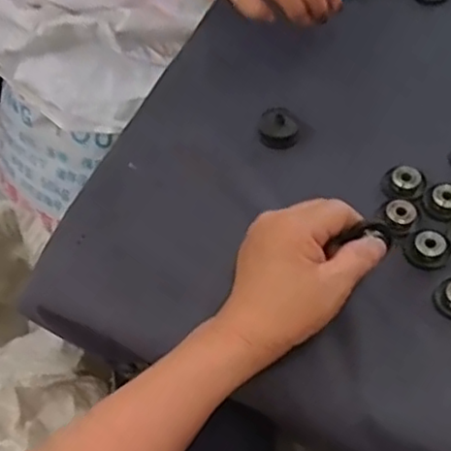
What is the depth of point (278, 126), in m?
0.528
